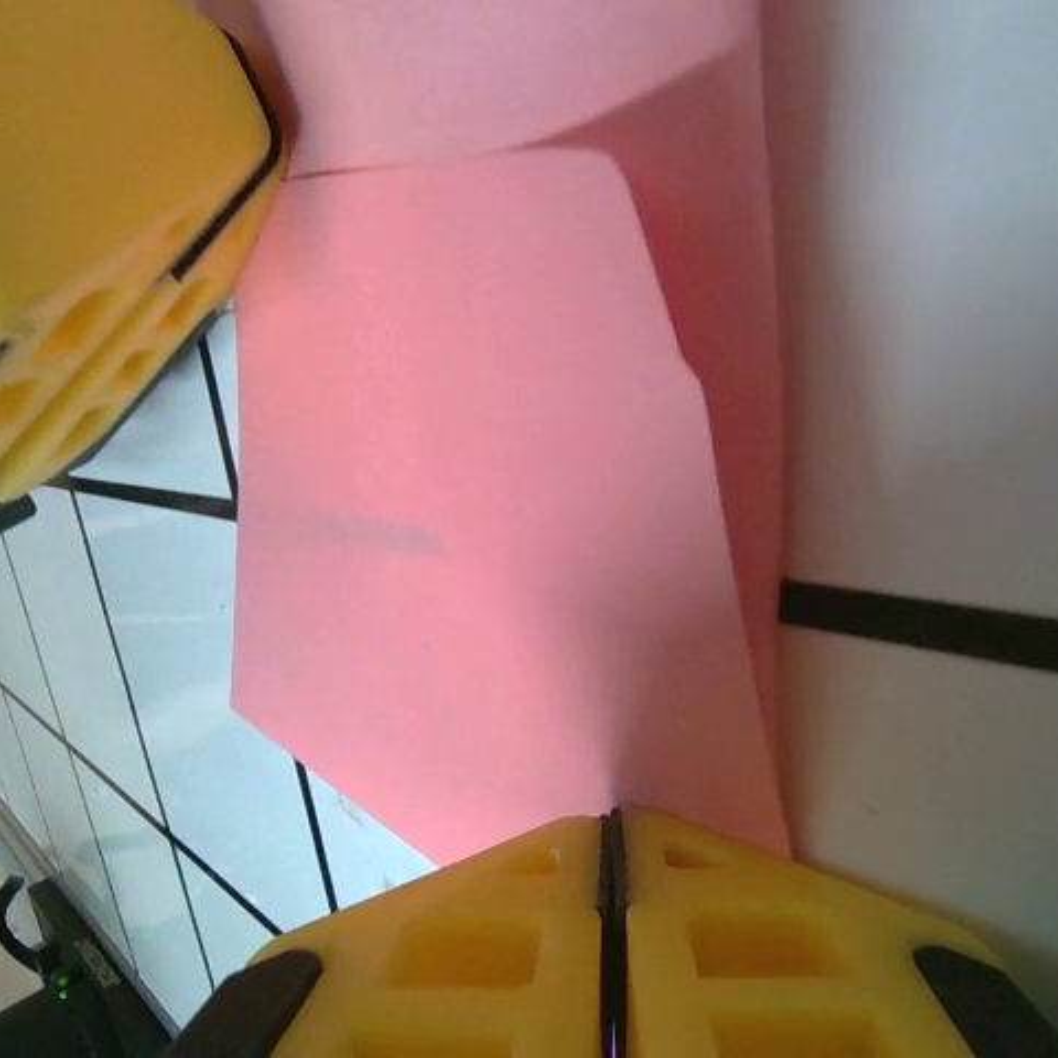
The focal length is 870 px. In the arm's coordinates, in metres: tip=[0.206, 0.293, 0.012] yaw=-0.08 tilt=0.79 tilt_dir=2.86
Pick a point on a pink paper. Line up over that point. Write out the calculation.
Pink paper: at (492, 629)
Going straight down, the gripper lands at: (634, 847)
Offset right in the image ~ -0.020 m
Offset up in the image ~ 0.021 m
Image right, in the arm's axes = (cos(yaw), sin(yaw)) = (cos(-0.08), sin(-0.08)) = (0.997, -0.080)
Image up, in the arm's axes = (-sin(yaw), cos(yaw)) = (0.080, 0.997)
Move = offset right * image right + offset up * image up = -0.020 * (0.997, -0.080) + 0.021 * (0.080, 0.997) = (-0.018, 0.023) m
Goal = tip + move = (0.206, 0.293) + (-0.018, 0.023) = (0.188, 0.316) m
Distance to move = sqrt((-0.018)**2 + 0.023**2) = 0.029 m
Lined up already (within 0.02 m)? 0.029 >= 0.02, so no
